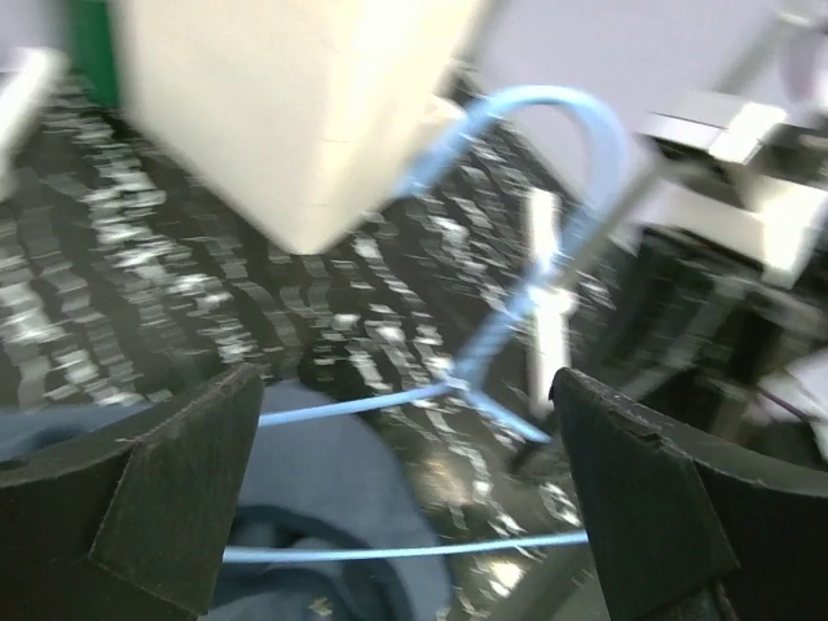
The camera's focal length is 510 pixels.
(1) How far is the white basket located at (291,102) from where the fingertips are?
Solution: 34.4cm
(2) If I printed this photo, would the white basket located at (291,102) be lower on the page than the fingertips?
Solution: no
